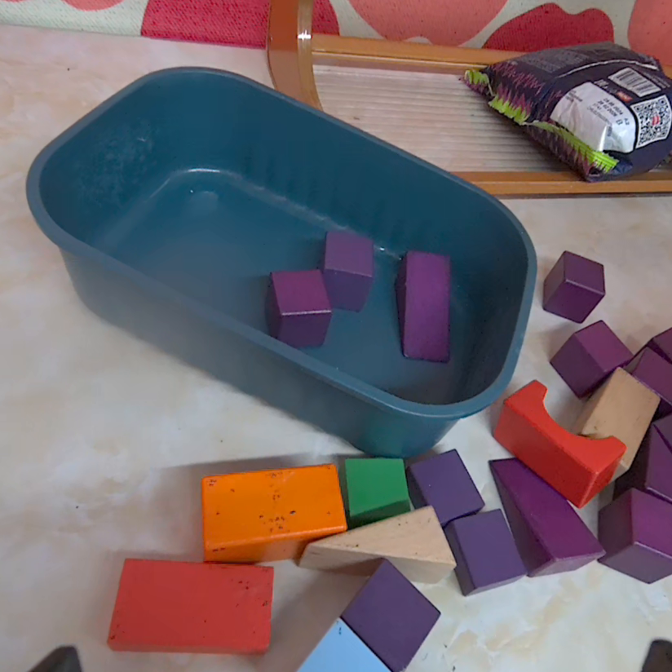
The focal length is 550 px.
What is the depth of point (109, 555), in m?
0.230
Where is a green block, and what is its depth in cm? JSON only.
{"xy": [373, 475], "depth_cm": 26.4}
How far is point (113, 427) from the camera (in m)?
0.262
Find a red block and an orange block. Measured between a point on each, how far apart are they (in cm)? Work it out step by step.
Red block: pixel (188, 607), depth ~ 21.3 cm
Orange block: pixel (270, 513), depth ~ 22.7 cm
Gap across the image ~ 4.3 cm
Depth gap = 22.7 - 21.3 = 1.4 cm
Straight-line distance = sqrt(gap across the image**2 + depth gap**2) = sqrt(4.3**2 + 1.4**2) = 4.5 cm
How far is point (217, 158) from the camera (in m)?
0.361
